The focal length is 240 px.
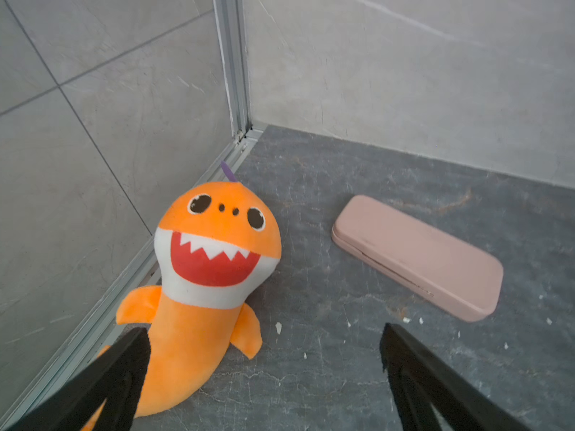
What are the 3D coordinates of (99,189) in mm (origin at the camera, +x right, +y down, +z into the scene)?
(-222, -28, 262)

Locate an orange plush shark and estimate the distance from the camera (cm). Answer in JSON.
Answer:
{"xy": [216, 242], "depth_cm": 19.6}

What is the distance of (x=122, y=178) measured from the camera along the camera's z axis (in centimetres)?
28.8

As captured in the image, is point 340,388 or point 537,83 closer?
point 340,388

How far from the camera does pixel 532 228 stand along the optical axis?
0.335m

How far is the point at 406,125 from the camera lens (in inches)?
16.16

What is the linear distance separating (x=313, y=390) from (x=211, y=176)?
1.168 ft

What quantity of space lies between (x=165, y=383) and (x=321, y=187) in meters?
0.288

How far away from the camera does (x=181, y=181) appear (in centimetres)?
39.5

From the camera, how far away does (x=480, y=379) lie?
0.232 m

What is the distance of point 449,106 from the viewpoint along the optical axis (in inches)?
14.67

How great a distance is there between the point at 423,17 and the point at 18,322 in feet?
1.866

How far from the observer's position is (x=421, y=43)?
0.339 m

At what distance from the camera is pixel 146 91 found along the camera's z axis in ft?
0.941

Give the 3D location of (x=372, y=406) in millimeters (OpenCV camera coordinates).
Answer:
(70, 149, 216)

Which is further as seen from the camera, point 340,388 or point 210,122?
point 210,122

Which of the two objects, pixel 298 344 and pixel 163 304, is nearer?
pixel 163 304

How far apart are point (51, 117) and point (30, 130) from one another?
2.1cm
